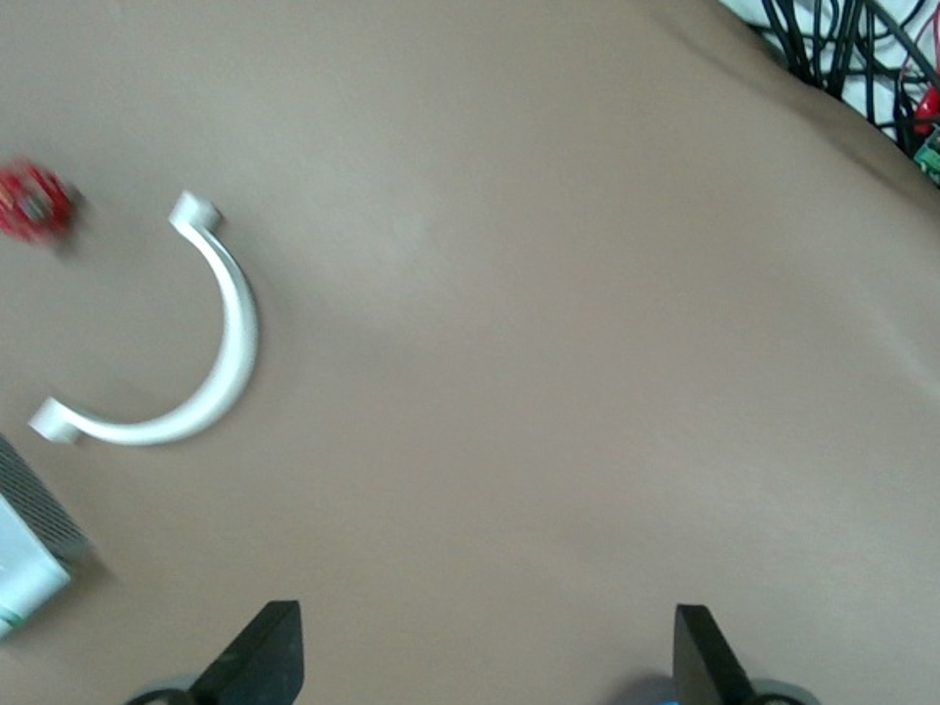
the white curved clip at (240, 346) offset left or right of the jaws (cm; use signs: + is right):
-18.9
forward reach from the gripper tips to the white curved clip at (240, 346) (cm):
28.1
vertical error from the gripper's centerline to the white curved clip at (240, 346), wrist view (cm; use signs: + is up):
+7.4
